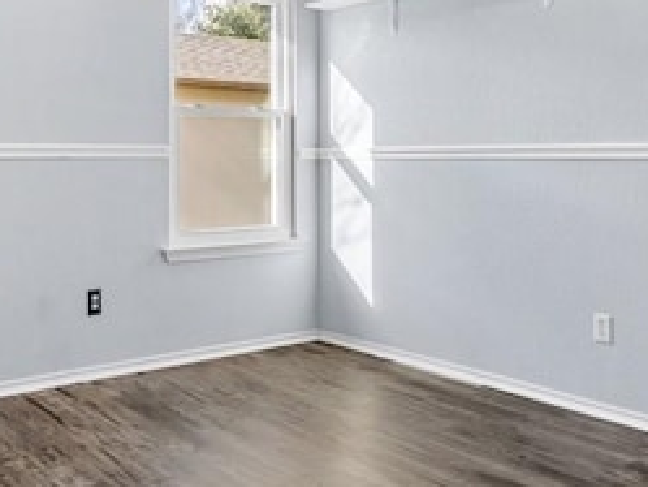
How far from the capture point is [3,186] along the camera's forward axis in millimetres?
3461

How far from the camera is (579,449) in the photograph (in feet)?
10.3

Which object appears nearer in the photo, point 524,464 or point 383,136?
point 524,464

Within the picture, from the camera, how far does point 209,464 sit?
283 cm

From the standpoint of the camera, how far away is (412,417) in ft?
11.2

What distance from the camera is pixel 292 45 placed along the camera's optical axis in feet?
15.0

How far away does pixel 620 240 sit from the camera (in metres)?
3.44

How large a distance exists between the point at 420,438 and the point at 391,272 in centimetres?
131

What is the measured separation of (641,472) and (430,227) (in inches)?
62.1

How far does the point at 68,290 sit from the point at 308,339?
5.19ft

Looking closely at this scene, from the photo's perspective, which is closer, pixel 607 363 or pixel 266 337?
pixel 607 363

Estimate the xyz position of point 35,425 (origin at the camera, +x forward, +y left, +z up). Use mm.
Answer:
(3132, 1194, -746)

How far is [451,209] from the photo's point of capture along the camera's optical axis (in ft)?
13.2

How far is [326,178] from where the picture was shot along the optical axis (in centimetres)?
471

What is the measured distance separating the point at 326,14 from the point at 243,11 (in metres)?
0.51

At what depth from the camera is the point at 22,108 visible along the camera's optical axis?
3.50m

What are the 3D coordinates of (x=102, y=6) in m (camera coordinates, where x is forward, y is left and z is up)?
(3.73, 1.11, 1.18)

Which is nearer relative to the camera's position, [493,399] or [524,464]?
[524,464]

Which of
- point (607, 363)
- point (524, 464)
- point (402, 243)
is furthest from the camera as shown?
point (402, 243)

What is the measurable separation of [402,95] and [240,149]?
0.96m

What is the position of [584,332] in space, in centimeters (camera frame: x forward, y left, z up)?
(358, -109, -37)

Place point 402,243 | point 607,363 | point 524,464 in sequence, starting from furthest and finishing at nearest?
point 402,243, point 607,363, point 524,464

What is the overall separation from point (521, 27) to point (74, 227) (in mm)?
2310
